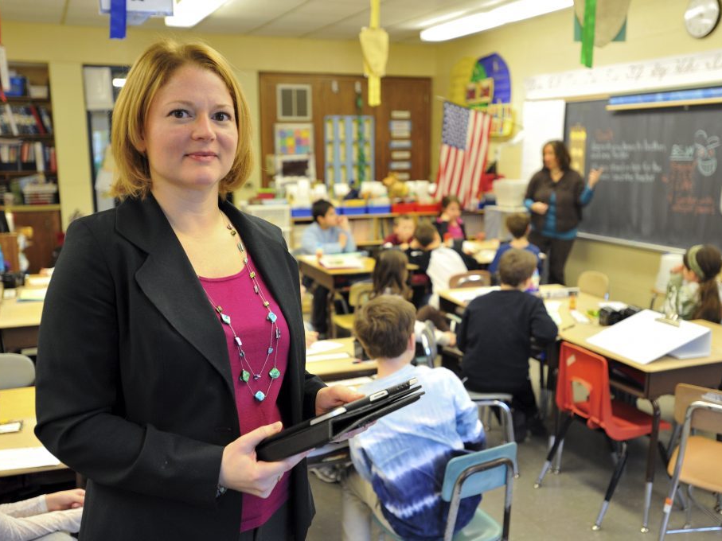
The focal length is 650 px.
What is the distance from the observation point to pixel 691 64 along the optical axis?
5.38 m

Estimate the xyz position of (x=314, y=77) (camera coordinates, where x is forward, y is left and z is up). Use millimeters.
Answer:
(8905, 637, 2660)

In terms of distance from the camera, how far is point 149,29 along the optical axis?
806cm

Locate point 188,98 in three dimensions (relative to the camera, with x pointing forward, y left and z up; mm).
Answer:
(977, 261, 261)

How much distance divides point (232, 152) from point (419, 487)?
4.78ft

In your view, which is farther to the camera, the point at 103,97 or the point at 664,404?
the point at 103,97

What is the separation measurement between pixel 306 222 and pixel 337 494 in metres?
4.46

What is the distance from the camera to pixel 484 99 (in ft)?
27.1

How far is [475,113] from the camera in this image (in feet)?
23.6

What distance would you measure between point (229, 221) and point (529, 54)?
697 cm

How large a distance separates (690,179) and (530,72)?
8.23 feet

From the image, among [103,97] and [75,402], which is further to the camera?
[103,97]

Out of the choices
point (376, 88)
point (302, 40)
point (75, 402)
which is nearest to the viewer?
point (75, 402)

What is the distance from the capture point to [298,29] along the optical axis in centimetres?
807

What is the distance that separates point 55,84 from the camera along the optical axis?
7.78 metres

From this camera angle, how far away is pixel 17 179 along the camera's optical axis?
8.17m

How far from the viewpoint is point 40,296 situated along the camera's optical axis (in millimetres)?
4180

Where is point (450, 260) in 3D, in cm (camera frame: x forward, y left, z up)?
(504, -70, 8)

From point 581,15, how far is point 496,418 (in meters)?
2.47

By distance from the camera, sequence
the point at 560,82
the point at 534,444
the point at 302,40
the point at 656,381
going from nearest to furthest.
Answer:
1. the point at 656,381
2. the point at 534,444
3. the point at 560,82
4. the point at 302,40

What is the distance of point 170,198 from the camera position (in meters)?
1.03

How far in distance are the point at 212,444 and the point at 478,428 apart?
4.80ft

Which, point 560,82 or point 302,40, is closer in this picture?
point 560,82
